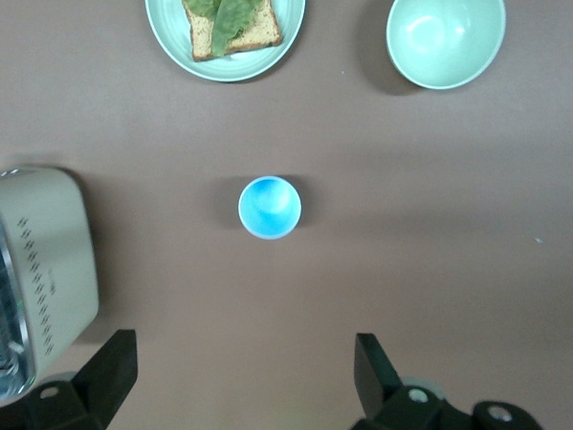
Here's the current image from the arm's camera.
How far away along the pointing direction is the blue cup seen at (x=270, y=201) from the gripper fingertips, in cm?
37.5
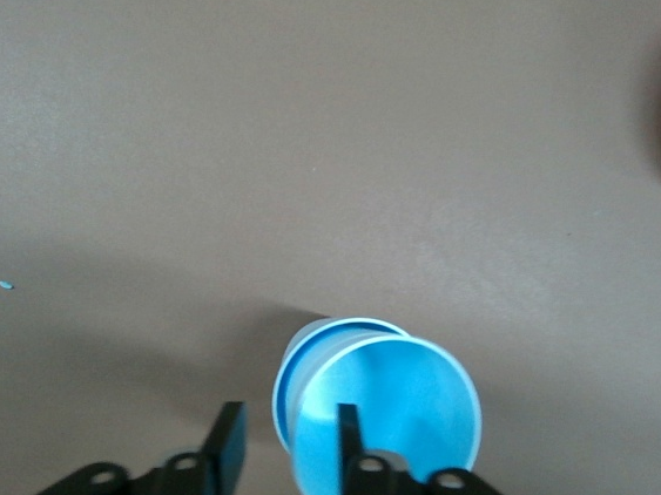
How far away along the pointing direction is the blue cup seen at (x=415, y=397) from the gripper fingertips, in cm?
7.2
